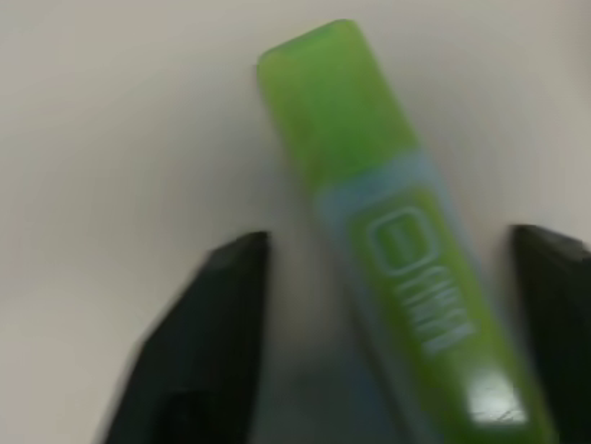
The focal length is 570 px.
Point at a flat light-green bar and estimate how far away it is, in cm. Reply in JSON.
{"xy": [366, 170], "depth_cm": 11.6}
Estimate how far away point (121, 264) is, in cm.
12.1
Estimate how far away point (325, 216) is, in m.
0.12
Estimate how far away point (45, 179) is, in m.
0.12
